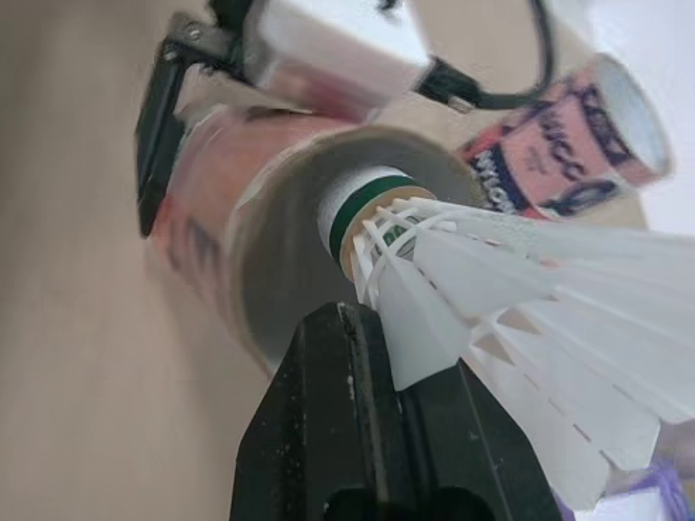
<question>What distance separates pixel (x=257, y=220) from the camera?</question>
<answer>Roughly 12.5cm</answer>
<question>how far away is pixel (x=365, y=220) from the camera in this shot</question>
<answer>Roughly 10.9cm</answer>
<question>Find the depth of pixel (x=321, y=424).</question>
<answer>Roughly 6.2cm</answer>
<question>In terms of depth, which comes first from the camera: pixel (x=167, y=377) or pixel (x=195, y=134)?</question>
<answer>Pixel (x=195, y=134)</answer>
